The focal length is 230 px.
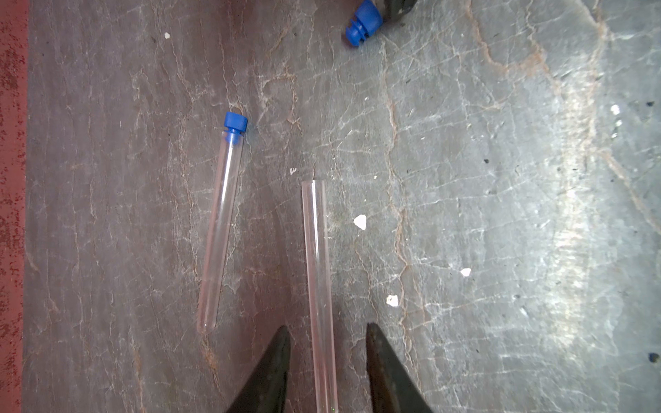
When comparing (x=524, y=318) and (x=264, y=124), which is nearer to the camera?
(x=524, y=318)

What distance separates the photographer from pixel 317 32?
0.16 meters

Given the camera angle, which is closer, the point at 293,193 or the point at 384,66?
the point at 384,66

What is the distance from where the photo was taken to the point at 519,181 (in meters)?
0.12

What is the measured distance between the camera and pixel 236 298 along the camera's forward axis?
0.612 ft

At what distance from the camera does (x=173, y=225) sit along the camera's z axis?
214 mm

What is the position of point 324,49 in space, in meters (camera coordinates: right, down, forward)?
(-0.003, -0.101, 0.160)

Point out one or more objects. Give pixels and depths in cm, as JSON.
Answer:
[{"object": "unstoppered test tube", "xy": [318, 267], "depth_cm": 15.9}]

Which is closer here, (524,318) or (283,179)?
(524,318)

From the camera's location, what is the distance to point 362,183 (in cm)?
15.0

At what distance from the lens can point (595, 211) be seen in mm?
109

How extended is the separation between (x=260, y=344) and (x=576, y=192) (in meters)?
0.21

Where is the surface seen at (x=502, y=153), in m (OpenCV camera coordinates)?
(0.092, -0.026, 0.123)

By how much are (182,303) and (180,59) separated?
0.21 meters

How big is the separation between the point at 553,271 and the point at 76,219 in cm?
44.1

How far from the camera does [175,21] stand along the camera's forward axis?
0.21 m

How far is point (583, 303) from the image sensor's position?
0.11 metres

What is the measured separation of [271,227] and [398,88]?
123 millimetres
